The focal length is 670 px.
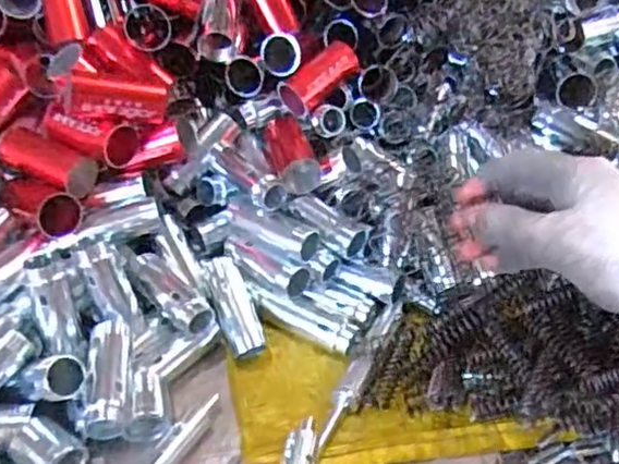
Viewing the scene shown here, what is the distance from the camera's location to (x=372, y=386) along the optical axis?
438 mm

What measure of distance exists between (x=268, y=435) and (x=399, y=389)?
0.089 m

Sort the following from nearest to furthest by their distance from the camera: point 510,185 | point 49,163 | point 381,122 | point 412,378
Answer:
point 510,185, point 412,378, point 49,163, point 381,122

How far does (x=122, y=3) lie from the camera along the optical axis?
511mm

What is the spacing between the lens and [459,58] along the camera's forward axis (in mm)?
549

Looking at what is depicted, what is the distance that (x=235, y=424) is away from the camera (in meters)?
0.424

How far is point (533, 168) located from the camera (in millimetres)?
383

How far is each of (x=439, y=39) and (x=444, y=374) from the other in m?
0.276

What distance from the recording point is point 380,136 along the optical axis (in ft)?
1.793

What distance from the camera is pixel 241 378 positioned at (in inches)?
17.76

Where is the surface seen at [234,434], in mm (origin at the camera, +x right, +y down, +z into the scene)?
(-46, 125, 419)

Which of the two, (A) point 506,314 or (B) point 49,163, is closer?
(A) point 506,314

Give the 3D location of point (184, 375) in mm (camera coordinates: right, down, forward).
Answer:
(-83, 95, 452)

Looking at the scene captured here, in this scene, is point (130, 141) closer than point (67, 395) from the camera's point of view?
No

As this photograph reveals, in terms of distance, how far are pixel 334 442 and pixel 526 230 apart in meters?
0.173

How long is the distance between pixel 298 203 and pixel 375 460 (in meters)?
0.188

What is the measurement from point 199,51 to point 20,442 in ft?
0.953

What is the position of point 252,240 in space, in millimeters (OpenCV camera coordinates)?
(-41, 6, 482)

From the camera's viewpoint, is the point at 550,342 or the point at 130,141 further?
the point at 130,141

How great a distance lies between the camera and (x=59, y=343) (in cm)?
42.4

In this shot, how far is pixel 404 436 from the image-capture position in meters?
0.408

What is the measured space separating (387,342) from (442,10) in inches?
10.85

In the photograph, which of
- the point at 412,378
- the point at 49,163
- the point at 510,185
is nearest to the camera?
the point at 510,185
